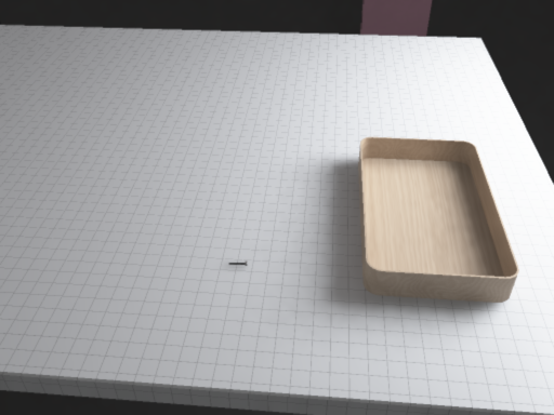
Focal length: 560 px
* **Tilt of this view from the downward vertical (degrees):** 52 deg
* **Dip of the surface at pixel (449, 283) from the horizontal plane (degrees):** 90 deg
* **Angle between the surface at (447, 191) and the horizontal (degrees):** 0 deg
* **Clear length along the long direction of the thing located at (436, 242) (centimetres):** 26.4cm
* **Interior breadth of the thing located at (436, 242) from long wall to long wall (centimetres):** 15.4cm
